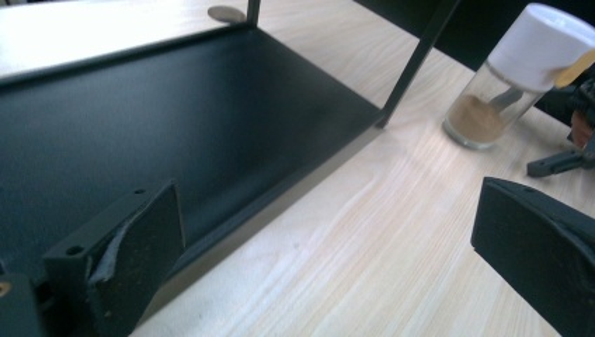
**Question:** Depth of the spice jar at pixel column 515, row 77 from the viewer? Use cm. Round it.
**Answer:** 28 cm

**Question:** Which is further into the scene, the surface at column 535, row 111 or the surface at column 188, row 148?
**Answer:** The surface at column 535, row 111

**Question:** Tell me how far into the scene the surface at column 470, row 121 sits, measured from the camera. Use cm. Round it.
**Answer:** 32 cm

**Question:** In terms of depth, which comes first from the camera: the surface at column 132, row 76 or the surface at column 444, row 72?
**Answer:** The surface at column 132, row 76

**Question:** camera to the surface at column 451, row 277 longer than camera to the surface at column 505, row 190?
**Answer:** Yes

